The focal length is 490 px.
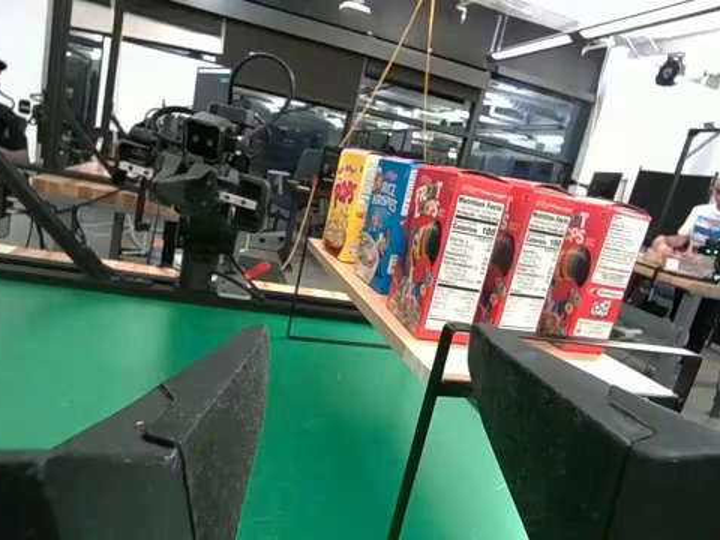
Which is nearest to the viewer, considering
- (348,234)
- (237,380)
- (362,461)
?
(237,380)

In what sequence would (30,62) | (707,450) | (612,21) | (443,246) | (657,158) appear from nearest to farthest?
(707,450) → (443,246) → (30,62) → (612,21) → (657,158)

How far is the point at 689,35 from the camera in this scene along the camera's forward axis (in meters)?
4.244

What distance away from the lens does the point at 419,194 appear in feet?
1.281

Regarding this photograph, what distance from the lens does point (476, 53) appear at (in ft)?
14.057

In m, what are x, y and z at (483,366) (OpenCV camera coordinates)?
(0.025, 0.020, 0.100)

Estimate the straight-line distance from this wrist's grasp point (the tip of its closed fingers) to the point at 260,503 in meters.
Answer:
0.294

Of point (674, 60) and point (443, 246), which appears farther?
point (674, 60)

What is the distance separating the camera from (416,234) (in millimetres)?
385

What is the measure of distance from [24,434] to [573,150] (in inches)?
204.84

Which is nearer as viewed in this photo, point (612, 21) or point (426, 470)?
point (426, 470)

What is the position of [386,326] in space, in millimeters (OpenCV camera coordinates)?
(20, 44, 387)

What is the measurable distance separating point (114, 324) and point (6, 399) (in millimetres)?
192

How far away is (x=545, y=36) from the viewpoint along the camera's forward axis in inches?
170.83

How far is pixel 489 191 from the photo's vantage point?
1.101 feet

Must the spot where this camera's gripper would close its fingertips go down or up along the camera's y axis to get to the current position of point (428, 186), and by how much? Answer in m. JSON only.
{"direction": "up", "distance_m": 0.082}

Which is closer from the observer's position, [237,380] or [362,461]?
[237,380]

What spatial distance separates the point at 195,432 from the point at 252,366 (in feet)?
0.084

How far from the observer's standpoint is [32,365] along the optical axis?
44.4 cm

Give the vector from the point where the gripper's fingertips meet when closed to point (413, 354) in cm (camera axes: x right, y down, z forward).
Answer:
(3.2, 4.0, 23.0)

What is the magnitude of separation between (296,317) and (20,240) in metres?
0.555

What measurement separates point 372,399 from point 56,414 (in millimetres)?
306

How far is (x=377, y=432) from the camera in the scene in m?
0.478

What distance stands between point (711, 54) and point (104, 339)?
517.5 cm

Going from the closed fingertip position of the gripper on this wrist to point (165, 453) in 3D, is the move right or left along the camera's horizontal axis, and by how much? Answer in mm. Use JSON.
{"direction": "left", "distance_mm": 27}

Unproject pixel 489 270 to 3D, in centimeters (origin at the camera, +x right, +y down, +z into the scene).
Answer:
(9.4, 0.0, 36.3)

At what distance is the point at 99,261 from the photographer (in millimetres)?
701
